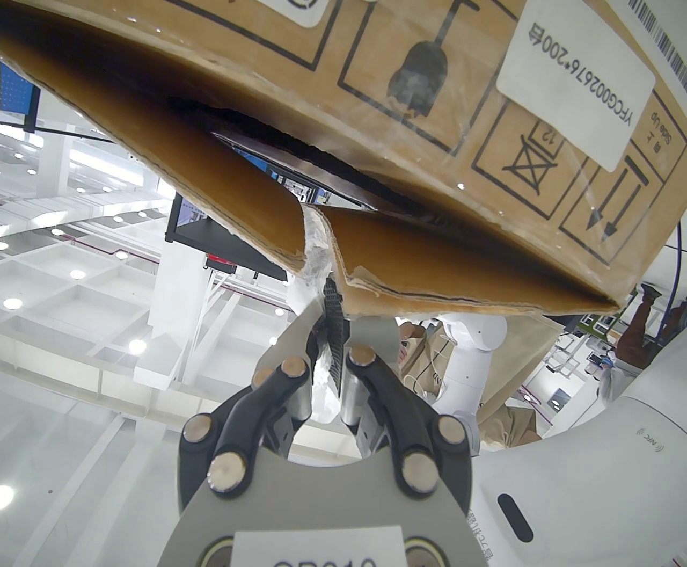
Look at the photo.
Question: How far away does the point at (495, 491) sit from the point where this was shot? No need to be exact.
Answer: Approximately 40 centimeters

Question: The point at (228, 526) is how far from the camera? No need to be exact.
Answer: Approximately 6 centimeters

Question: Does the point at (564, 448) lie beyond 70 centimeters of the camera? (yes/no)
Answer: No

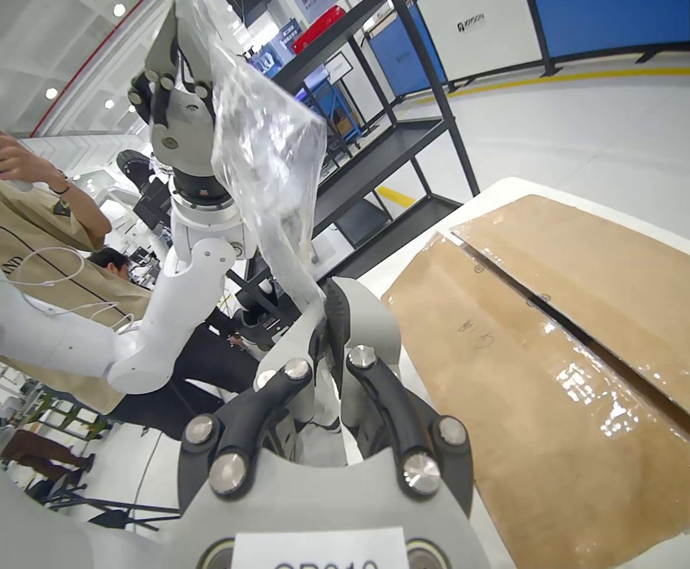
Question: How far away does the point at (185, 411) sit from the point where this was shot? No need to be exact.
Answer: Approximately 72 centimeters

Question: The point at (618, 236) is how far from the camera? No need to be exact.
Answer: Approximately 22 centimeters

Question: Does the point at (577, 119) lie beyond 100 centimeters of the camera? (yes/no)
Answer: Yes

